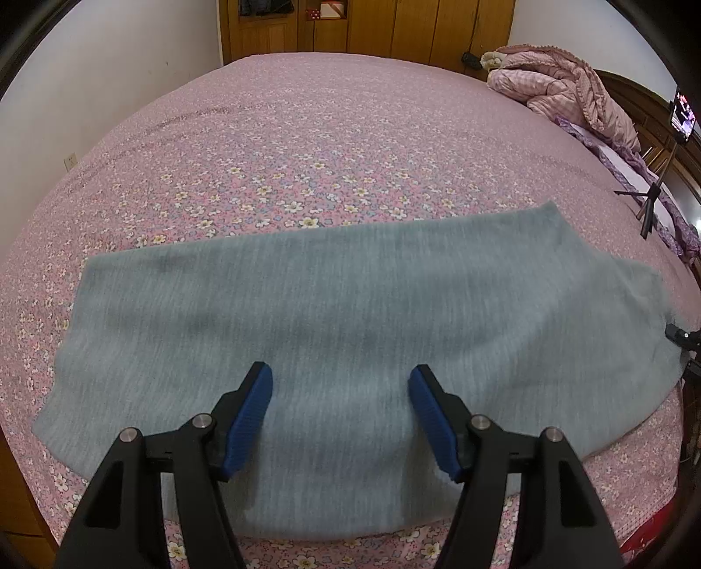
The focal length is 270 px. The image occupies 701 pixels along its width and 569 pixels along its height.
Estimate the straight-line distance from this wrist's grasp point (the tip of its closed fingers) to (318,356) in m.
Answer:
0.013

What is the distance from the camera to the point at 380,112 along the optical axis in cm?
31.6

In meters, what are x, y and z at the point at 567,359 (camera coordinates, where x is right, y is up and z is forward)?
(0.145, -0.040, 0.123)

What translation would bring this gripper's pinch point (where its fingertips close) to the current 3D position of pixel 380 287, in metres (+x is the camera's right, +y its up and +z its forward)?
(0.021, 0.039, 0.013)

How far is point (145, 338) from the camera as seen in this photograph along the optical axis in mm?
121

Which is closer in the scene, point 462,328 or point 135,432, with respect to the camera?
point 135,432

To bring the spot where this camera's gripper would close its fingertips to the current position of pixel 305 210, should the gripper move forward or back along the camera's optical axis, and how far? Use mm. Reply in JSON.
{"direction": "forward", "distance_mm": 50}

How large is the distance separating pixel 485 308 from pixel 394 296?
0.186 ft

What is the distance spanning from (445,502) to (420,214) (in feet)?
0.606

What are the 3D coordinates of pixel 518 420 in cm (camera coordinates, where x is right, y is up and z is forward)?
(9.5, -6.7, 11.0)

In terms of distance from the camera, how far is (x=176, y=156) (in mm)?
230

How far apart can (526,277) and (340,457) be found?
0.162m

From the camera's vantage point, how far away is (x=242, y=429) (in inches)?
3.07

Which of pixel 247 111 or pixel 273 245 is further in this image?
pixel 247 111

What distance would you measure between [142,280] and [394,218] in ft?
0.580

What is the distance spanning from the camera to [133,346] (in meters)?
0.118

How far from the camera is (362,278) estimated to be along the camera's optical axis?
0.478 ft

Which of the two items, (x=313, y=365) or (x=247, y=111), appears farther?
(x=247, y=111)

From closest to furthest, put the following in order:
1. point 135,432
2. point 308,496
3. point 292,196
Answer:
point 135,432
point 308,496
point 292,196

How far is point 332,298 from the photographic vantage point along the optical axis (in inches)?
5.53

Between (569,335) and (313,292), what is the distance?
16.9 centimetres

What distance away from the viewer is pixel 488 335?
5.24 inches

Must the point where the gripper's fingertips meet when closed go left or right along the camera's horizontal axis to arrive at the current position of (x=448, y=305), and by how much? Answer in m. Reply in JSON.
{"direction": "right", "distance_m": 0.060}

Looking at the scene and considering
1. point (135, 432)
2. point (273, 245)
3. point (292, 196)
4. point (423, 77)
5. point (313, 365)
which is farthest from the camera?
point (423, 77)

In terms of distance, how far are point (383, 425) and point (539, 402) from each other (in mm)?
94

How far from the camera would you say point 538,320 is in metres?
0.134

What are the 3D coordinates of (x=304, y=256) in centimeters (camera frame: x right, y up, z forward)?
(-2.1, 2.3, 15.3)
